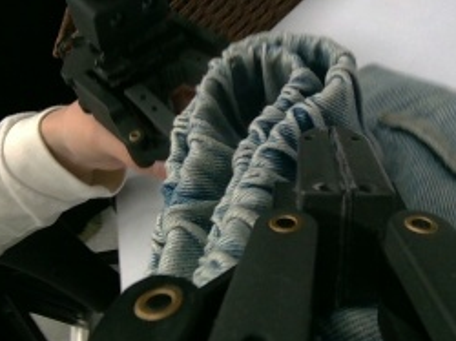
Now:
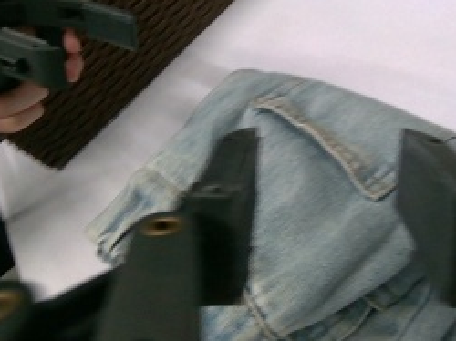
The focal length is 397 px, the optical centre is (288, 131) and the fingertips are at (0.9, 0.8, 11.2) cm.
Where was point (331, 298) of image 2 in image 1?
out of view
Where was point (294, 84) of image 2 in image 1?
[440, 102]
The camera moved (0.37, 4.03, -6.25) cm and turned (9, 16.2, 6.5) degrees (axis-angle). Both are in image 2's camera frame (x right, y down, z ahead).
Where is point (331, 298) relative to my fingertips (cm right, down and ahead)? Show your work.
In image 1: out of view, so can't triangulate
Depth by eye ≈ 15.6 cm
Right of the camera = (x − centre x) × depth / focal length = (331 − 288) × 15.6 / 397 = 1.7 cm
Down from the camera = (y − centre y) × depth / focal length = (298 − 131) × 15.6 / 397 = 6.6 cm
From the fingertips = (right, down, depth) − fingertips = (1.7, 6.6, 15.6) − (0.9, 0.8, 11.2) = (0.8, 5.8, 4.4) cm
Between the fingers? no
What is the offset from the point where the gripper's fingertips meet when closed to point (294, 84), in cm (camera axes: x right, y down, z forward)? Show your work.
In image 1: (440, 102)
Lens distortion: small
Corrected for the turn = (440, 102) rotated by (-9, -16.2, -6.5) degrees = (320, 155)
Disparity in y = 155 − 84 = 71 px
Pixels from centre = 155 − 131 = 24 px
Depth = (focal length × move down − pixels from centre × move ahead) / disparity = (397 × 4.03 − 24 × (-6.25)) / 71 = (1599.91 − (-150)) / 71 = 1749.91 / 71 = 24.6 cm
Right of the camera = (x − centre x) × depth / focal length = (294 − 288) × 24.6 / 397 = 0.4 cm
Down from the camera = (y − centre y) × depth / focal length = (84 − 131) × 24.6 / 397 = -2.9 cm
From the fingertips = (right, down, depth) − fingertips = (0.4, -2.9, 24.6) − (0.9, 0.8, 11.2) = (-0.5, -3.7, 13.4) cm
Between the fingers? no
